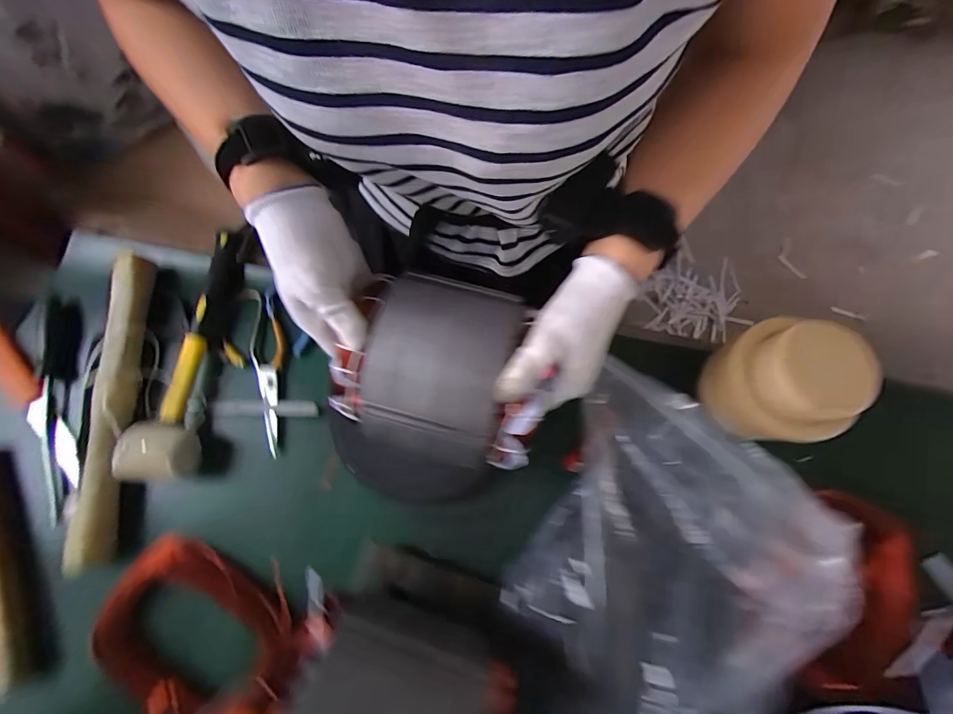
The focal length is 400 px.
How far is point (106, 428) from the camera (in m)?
0.396
